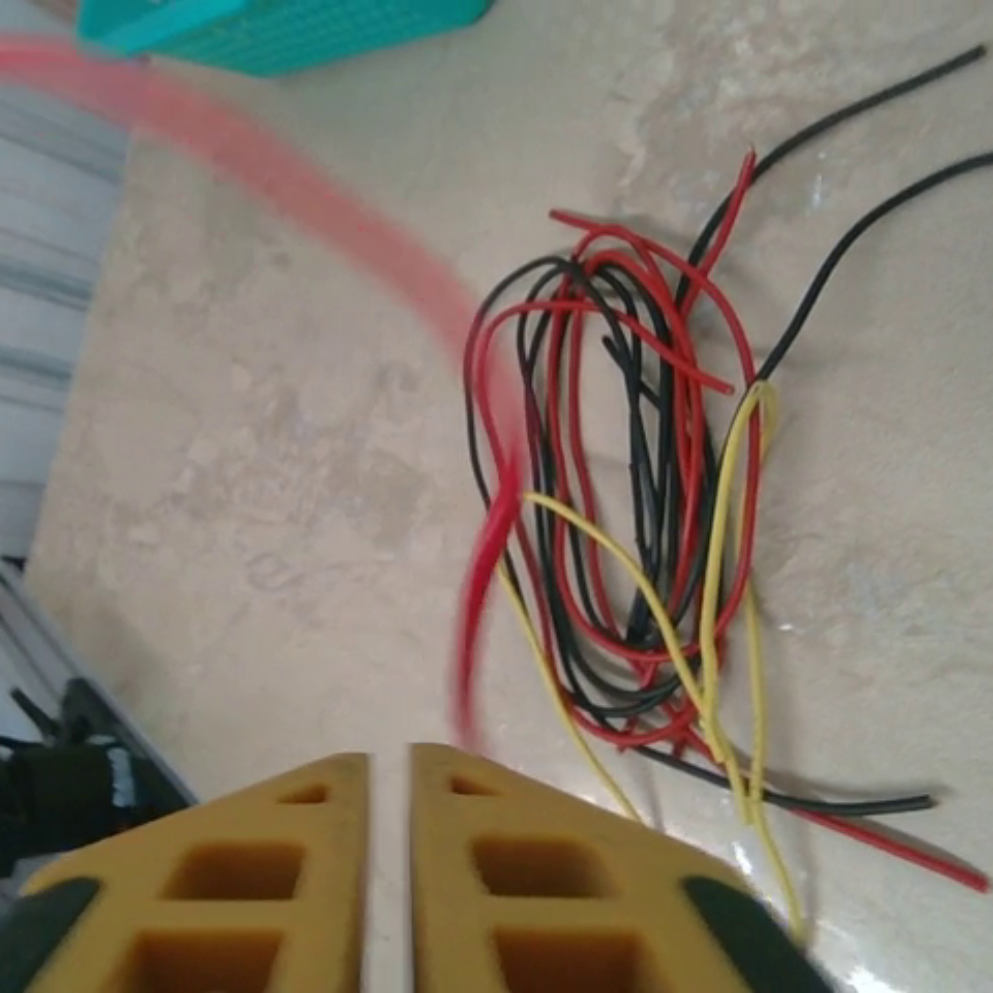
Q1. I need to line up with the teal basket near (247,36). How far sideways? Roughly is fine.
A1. Roughly 7 centimetres to the left.

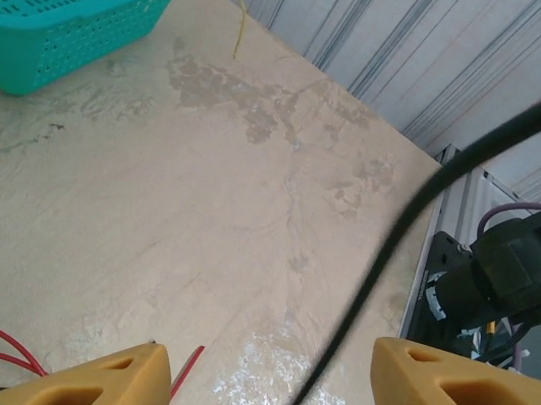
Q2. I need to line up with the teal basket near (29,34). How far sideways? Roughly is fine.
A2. Roughly 16 centimetres to the left.

